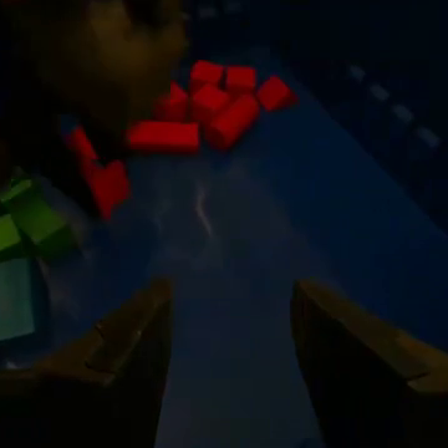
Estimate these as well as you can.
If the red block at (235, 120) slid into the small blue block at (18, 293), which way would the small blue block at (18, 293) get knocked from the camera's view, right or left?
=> Left
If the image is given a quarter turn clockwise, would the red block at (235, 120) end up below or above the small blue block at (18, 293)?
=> Below
